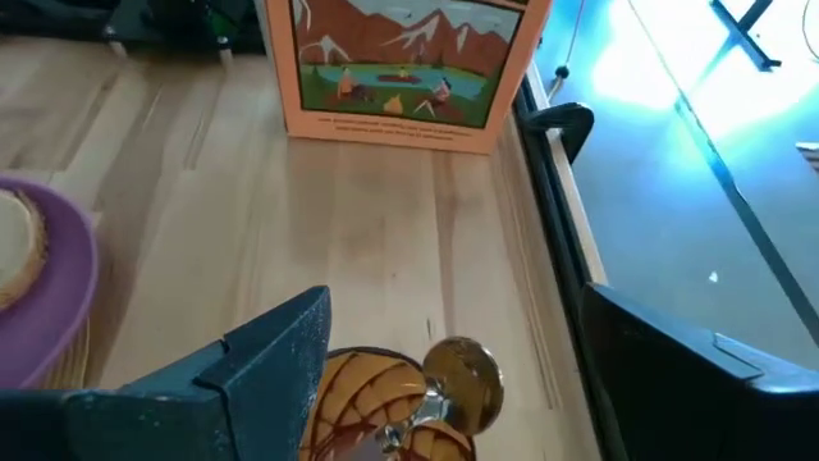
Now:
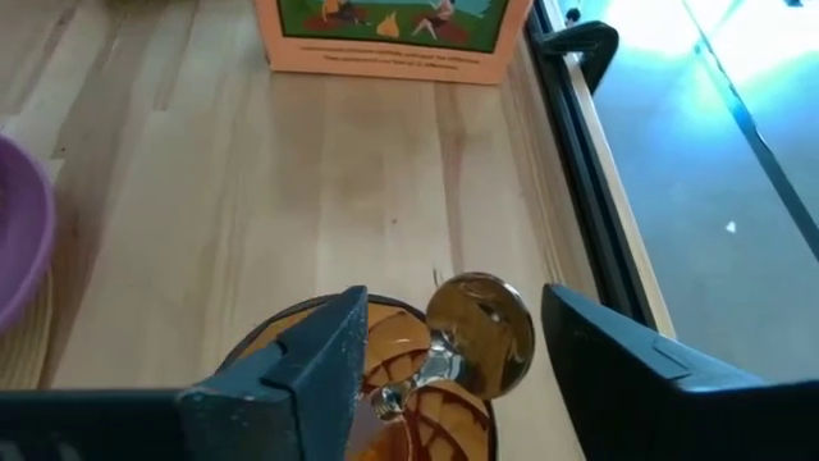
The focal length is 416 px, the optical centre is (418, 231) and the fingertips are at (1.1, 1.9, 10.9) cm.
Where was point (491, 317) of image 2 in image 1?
[471, 372]
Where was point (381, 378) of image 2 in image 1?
[381, 418]
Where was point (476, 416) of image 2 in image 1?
[461, 451]
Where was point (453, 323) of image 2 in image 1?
[444, 374]
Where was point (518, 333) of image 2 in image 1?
[491, 385]
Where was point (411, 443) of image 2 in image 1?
out of view
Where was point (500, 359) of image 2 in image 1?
[479, 404]
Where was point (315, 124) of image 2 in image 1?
[326, 186]
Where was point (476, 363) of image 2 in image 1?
[461, 406]
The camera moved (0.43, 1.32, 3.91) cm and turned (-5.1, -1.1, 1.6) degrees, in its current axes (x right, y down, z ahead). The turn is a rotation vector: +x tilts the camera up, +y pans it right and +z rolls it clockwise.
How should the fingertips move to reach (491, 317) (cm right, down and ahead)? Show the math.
Match in image 1: (471, 372)
Lens distortion: small
Corrected for the turn = (471, 372) rotated by (5.1, 1.1, -1.6) degrees = (481, 331)
Shift in y = 331 − 317 = 14 px
Pixels from centre = 331 − 231 = 100 px
Depth = (focal length × move down − pixels from centre × move ahead) / shift = (416 × 1.32 − 100 × 3.91) / 14 = (549.12 − 391) / 14 = 158.12 / 14 = 11.3 cm
Right of the camera = (x − centre x) × depth / focal length = (491 − 418) × 11.3 / 416 = 2.0 cm
Down from the camera = (y − centre y) × depth / focal length = (317 − 231) × 11.3 / 416 = 2.3 cm
From the fingertips = (right, down, depth) − fingertips = (2.0, 2.3, 11.3) − (1.1, 1.9, 10.9) = (0.9, 0.4, 0.4) cm
If I closed now, would that point be between the fingertips? yes
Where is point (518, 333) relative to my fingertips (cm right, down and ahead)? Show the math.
Match in image 1: (491, 385)
Lens distortion: small, but the shift is too small to rely on once the turn is undone
Estimated depth ≈ 10.1 cm
Right of the camera = (x − centre x) × depth / focal length = (518 − 418) × 10.1 / 416 = 2.4 cm
Down from the camera = (y − centre y) × depth / focal length = (333 − 231) × 10.1 / 416 = 2.5 cm
From the fingertips = (right, down, depth) − fingertips = (2.4, 2.5, 10.1) − (1.1, 1.9, 10.9) = (1.3, 0.6, -0.8) cm
If I closed now, would that point be between the fingertips? yes
